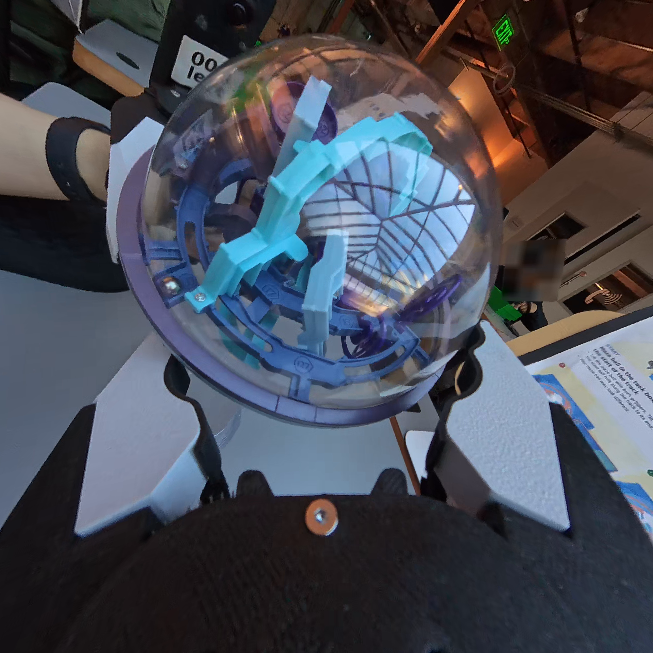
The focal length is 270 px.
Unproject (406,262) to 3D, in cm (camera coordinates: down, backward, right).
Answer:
(-2.1, -9.2, 2.7)

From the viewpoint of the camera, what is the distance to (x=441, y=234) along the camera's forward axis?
9.4cm

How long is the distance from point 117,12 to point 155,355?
0.91 meters

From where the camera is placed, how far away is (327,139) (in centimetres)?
8.4

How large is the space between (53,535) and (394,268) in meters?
0.10

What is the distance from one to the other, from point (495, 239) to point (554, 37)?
659.8 cm

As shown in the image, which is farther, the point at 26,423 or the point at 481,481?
the point at 26,423

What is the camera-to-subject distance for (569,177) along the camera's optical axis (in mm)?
4085

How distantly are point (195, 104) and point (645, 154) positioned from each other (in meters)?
5.72

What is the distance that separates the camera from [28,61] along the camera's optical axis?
0.67m

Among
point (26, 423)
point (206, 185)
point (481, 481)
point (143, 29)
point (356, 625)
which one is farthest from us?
point (143, 29)

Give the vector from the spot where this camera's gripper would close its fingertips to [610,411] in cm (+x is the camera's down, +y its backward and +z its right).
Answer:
(11.4, -17.0, 33.7)

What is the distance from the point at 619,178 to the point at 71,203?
5635mm

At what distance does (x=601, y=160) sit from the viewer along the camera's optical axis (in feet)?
12.58

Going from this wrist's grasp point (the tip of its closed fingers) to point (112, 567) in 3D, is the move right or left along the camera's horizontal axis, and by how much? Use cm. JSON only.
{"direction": "left", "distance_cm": 3.5}

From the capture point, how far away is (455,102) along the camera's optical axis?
0.10 meters

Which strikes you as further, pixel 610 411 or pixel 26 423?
pixel 610 411

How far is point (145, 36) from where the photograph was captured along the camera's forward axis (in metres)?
0.64

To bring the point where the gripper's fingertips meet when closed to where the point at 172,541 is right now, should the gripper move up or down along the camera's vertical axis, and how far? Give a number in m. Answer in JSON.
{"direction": "down", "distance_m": 0.050}

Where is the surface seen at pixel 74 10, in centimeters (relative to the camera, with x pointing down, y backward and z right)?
(-48.6, -42.1, -38.6)

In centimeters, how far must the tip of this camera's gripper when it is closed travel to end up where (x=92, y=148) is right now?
23.4

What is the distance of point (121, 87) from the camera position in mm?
484

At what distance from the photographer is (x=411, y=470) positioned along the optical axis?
1.438 feet

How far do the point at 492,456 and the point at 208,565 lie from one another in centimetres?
6.2

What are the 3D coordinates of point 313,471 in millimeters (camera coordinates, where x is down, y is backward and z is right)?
(173, -327, -16)

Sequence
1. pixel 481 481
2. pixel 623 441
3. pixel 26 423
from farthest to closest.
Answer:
pixel 623 441 → pixel 26 423 → pixel 481 481

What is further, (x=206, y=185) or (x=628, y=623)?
(x=206, y=185)
